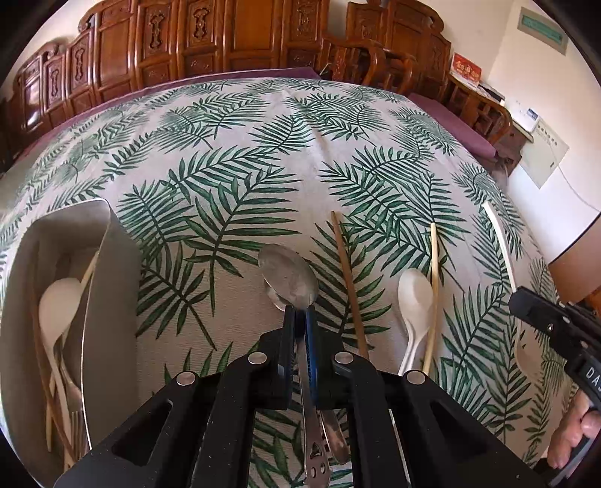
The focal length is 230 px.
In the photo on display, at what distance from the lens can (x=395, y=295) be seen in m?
0.158

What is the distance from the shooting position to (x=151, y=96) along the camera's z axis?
0.331m

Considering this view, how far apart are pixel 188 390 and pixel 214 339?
0.228 ft

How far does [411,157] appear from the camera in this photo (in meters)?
0.268

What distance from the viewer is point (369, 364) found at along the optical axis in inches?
2.95

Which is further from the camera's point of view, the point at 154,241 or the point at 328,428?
the point at 154,241

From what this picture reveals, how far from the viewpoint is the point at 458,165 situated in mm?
295

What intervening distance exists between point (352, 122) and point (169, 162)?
260 millimetres

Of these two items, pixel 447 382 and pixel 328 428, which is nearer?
pixel 328 428

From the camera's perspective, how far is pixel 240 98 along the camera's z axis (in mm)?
315

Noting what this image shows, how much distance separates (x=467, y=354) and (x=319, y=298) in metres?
0.132

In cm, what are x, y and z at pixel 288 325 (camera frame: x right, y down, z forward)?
(-0.5, 3.1, 10.0)

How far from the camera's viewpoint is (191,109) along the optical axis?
0.284 metres

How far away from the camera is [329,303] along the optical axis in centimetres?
14.9

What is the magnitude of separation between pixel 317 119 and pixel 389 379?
0.324 metres

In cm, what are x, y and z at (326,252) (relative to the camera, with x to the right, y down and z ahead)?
(2.0, -0.3, 17.0)

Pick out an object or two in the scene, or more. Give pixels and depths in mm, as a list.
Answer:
- dark brown chopstick (349, 285): 157 mm
- leaf-print tablecloth (263, 150): 230 mm
- pale chopstick (435, 268): 173 mm
- metal spoon (290, 282): 137 mm
- white plastic spoon (413, 308): 140 mm
- grey utensil holder (109, 300): 93 mm

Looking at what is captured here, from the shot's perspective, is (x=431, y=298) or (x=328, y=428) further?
(x=431, y=298)
